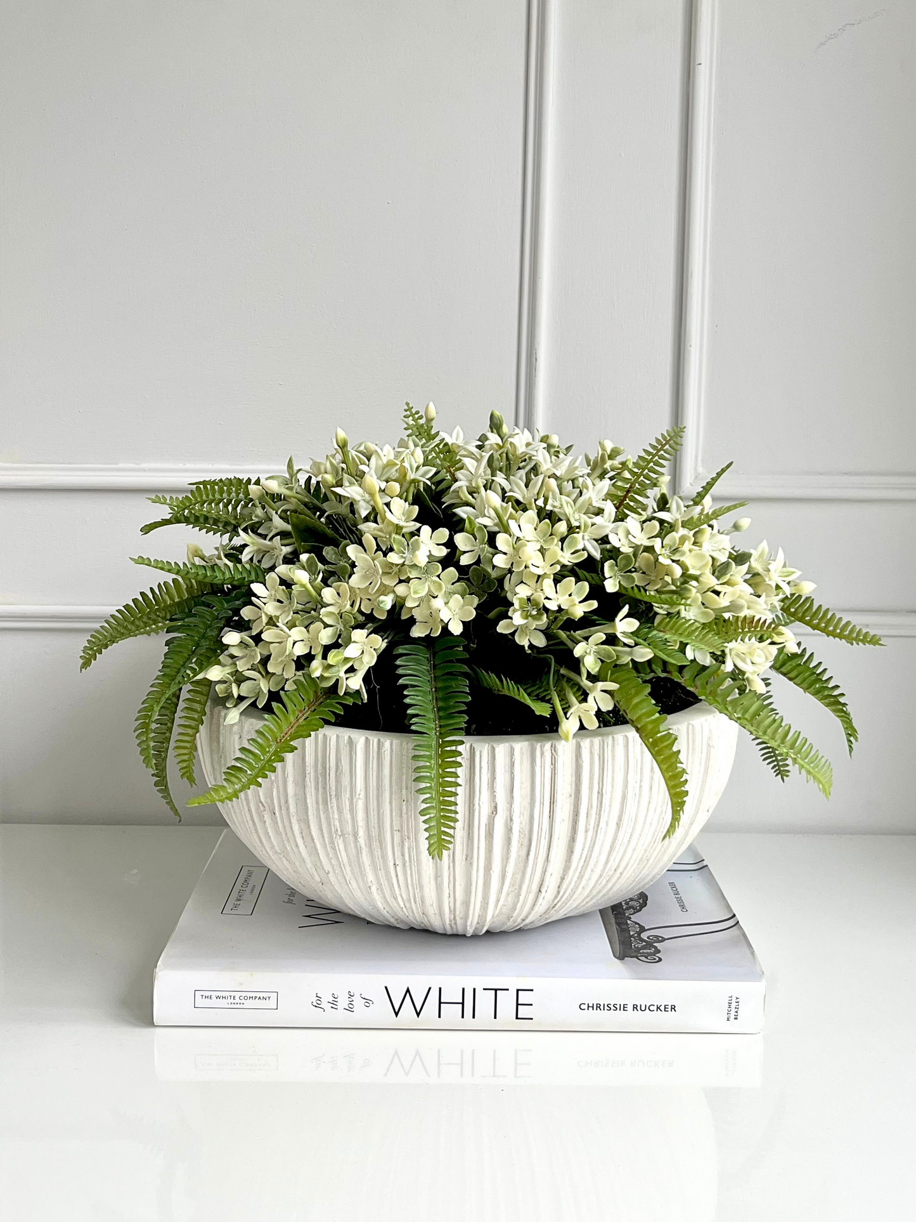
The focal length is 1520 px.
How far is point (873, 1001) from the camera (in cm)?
79.2
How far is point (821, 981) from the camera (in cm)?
81.2
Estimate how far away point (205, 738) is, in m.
0.759
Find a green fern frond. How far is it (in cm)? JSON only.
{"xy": [435, 730], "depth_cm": 67.3}
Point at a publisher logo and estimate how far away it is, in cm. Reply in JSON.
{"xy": [233, 1000], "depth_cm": 74.1}
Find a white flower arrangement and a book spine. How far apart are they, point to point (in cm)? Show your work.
White flower arrangement: pixel (474, 605), depth ≈ 71.4 cm
Book spine: pixel (451, 1002), depth ≈ 73.9 cm
Gap in the image plane ≈ 19.3 cm
Depth gap = 73.9 − 71.4 = 2.5 cm
Straight-line distance = √(gap in the image plane² + depth gap²) = √(19.3² + 2.5²) = 19.5 cm
